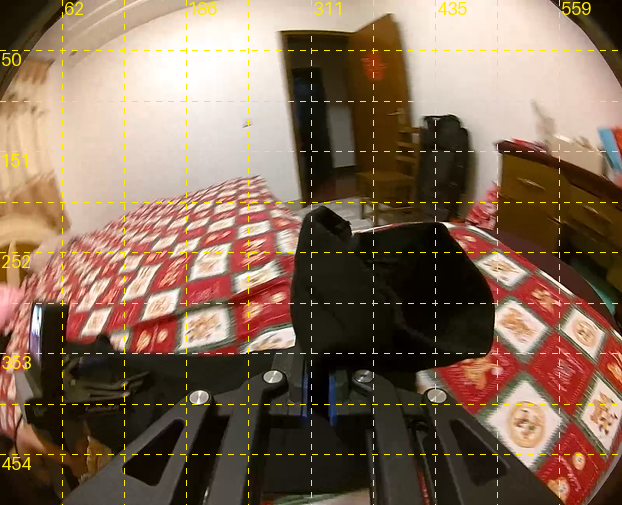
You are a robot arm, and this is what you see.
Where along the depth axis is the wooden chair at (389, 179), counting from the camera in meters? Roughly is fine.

Roughly 1.7 m.

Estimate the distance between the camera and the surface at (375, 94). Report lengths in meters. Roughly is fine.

Roughly 1.9 m.

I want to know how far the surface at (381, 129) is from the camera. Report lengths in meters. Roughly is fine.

Roughly 2.0 m.

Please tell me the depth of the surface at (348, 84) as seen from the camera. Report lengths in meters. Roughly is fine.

Roughly 2.2 m.

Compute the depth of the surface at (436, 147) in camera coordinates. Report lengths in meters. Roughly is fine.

Roughly 1.4 m.

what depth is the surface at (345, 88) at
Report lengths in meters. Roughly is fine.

Roughly 3.4 m.

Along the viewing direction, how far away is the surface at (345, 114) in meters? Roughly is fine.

Roughly 3.6 m.

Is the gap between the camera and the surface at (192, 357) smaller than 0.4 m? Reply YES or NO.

YES.

